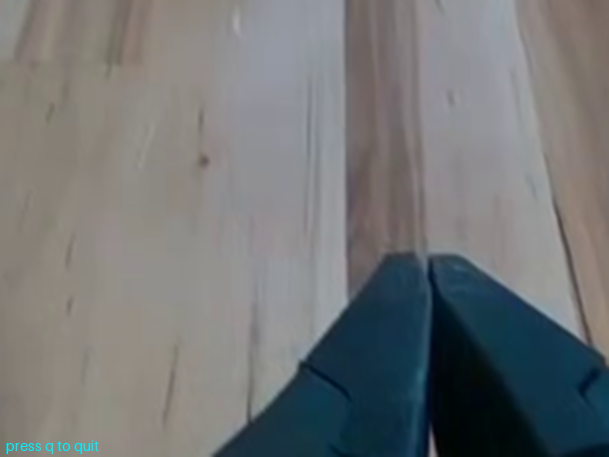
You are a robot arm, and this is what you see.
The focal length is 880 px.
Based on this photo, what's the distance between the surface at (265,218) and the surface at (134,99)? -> 4.5 centimeters.
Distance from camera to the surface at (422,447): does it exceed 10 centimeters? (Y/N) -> N.
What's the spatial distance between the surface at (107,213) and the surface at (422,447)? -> 12.8 centimeters.
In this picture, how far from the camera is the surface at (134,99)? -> 20.0 centimeters.
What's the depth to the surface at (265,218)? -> 18.2 centimeters.
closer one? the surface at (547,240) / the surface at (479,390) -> The surface at (479,390).
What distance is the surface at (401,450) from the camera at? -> 6.2 centimeters.
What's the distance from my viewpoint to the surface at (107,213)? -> 18.2 centimeters.
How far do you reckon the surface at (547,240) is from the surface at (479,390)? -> 10.7 centimeters.
